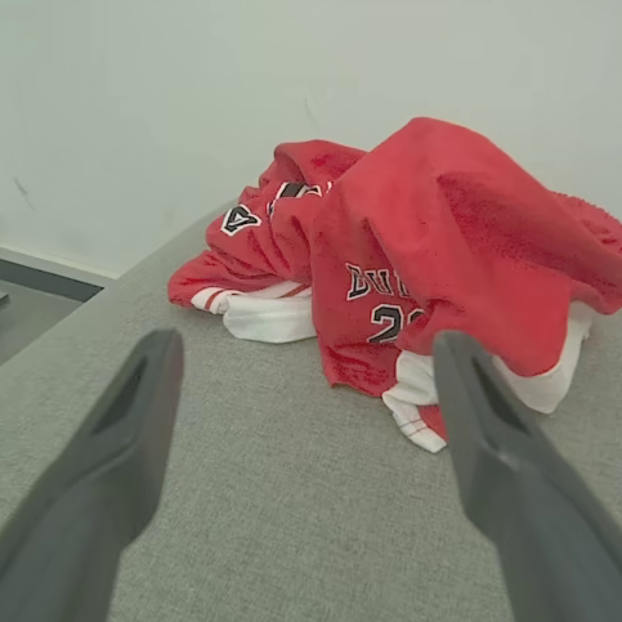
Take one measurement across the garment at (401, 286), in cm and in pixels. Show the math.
Physical span ≈ 13.6 cm
Edges: (345, 384), (487, 140)
Apparent span = √((487 − 345)² + (384 − 140)²) = 282 px
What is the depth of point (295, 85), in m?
0.730
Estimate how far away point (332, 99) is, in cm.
72.2
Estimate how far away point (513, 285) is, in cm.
27.4
